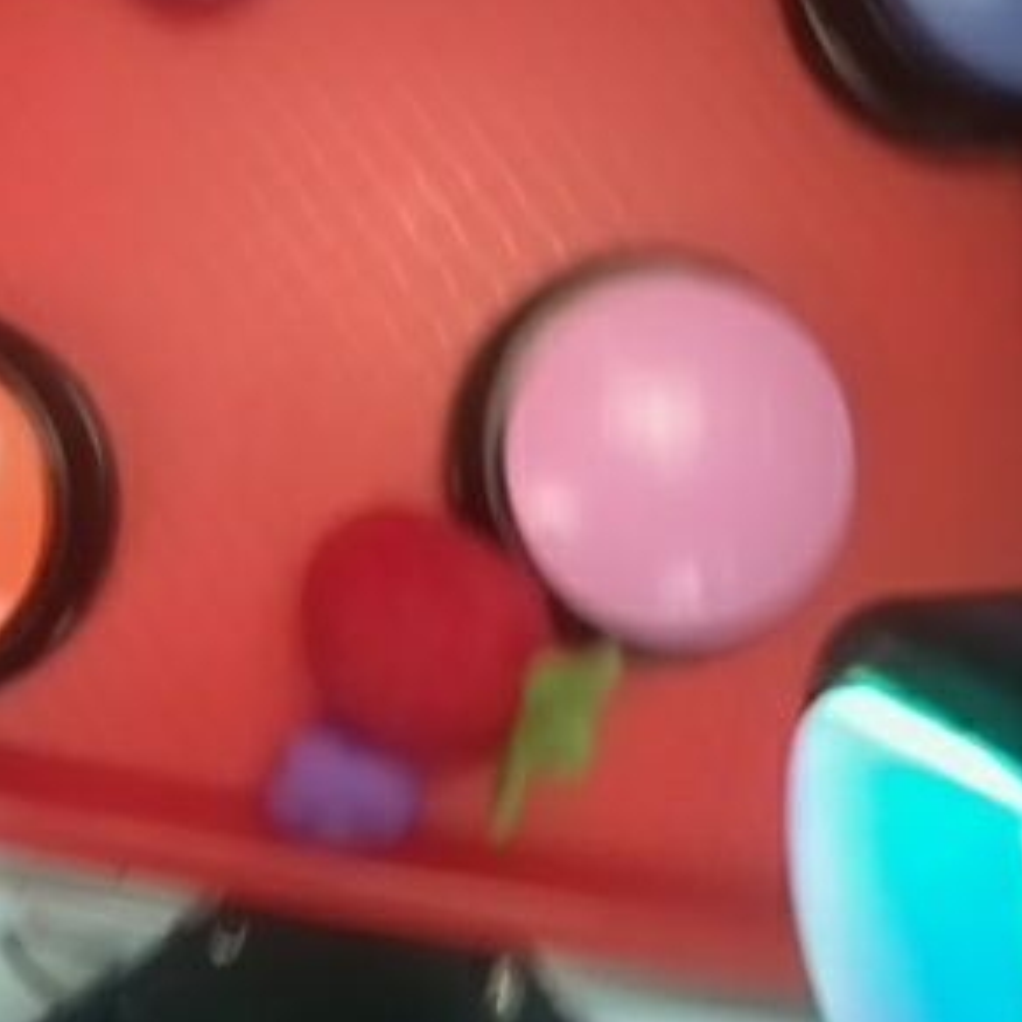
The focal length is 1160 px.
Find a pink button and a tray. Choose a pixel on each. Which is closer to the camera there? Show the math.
Pink button: pixel (677, 432), depth ~ 22.7 cm
Tray: pixel (267, 211), depth ~ 26.0 cm
Depths: 22.7 < 26.0
Closer to the camera: pink button
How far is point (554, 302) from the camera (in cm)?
23.9
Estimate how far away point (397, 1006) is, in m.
0.237
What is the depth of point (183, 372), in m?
0.256
